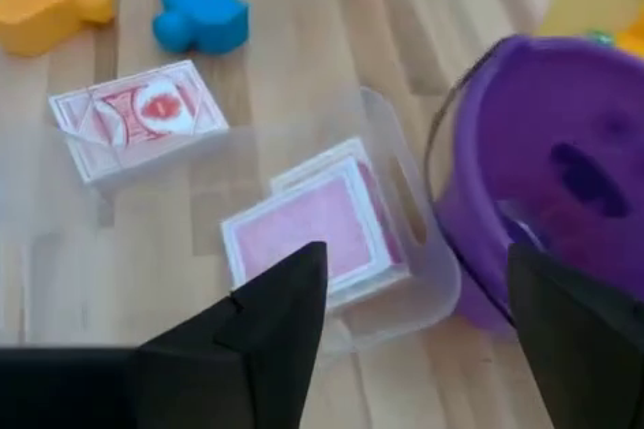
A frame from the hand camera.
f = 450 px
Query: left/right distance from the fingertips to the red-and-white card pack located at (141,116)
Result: Close to 0.163 m to the left.
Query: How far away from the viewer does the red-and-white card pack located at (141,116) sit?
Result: I'd say 0.285 m.
